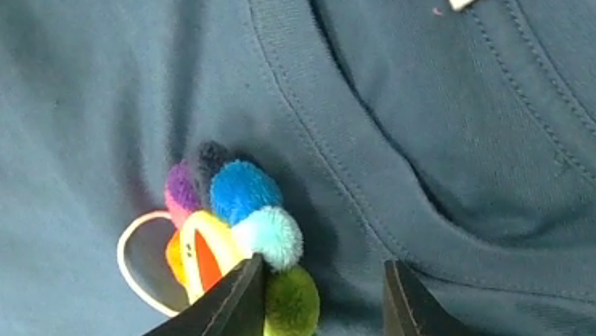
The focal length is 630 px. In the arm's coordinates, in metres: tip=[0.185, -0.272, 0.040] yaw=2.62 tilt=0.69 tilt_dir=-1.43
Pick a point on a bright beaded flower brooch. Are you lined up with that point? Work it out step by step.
Bright beaded flower brooch: pixel (235, 233)
Spot straight below the gripper: (361, 244)
Gap right in the image ≈ -0.021 m
Gap up in the image ≈ 0.009 m
Image right, in the arm's axes = (cos(yaw), sin(yaw)) = (cos(2.62), sin(2.62)) = (-0.867, 0.498)
Image up, in the arm's axes = (-sin(yaw), cos(yaw)) = (-0.498, -0.867)
Move = gap right · image right + gap up · image up = -0.021 · (-0.867, 0.498) + 0.009 · (-0.498, -0.867) = (0.014, -0.018) m
New position = tip + move = (0.185, -0.272) + (0.014, -0.018) = (0.199, -0.290) m
Distance to move = √(0.014² + (-0.018)²) = 0.023 m
Lined up (within 0.02 m)? 0.023 ≥ 0.02, so no
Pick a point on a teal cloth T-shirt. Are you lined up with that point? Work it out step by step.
Teal cloth T-shirt: pixel (26, 44)
Spot straight below the gripper: (361, 244)
Gap right in the image ≈ -0.115 m
Gap up in the image ≈ 0.047 m
Image right, in the arm's axes = (cos(yaw), sin(yaw)) = (cos(2.62), sin(2.62)) = (-0.867, 0.498)
Image up, in the arm's axes = (-sin(yaw), cos(yaw)) = (-0.498, -0.867)
Move = gap right · image right + gap up · image up = -0.115 · (-0.867, 0.498) + 0.047 · (-0.498, -0.867) = (0.076, -0.098) m
New position = tip + move = (0.185, -0.272) + (0.076, -0.098) = (0.261, -0.370) m
Distance to move = √(0.076² + (-0.098)²) = 0.124 m
Lined up (within 0.02 m)? 0.124 ≥ 0.02, so no
